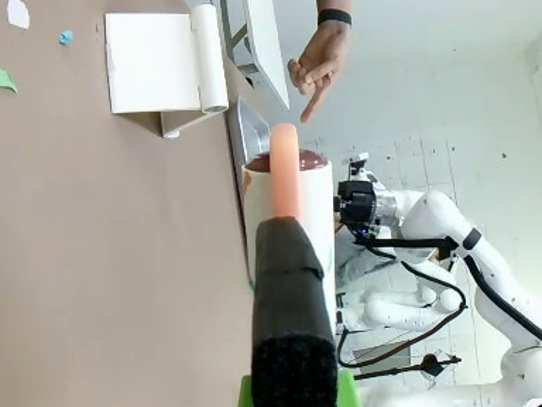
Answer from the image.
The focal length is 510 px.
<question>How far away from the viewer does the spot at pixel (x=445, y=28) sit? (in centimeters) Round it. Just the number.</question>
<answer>402</answer>
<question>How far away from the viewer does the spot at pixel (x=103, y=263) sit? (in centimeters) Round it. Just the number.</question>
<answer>39</answer>
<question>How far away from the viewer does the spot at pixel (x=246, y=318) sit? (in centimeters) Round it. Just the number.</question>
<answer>80</answer>
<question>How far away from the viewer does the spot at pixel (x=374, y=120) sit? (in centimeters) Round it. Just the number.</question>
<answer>442</answer>
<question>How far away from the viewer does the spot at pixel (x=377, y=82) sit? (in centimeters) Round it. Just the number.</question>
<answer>448</answer>
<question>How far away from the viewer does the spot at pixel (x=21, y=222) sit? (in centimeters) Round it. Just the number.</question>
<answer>30</answer>
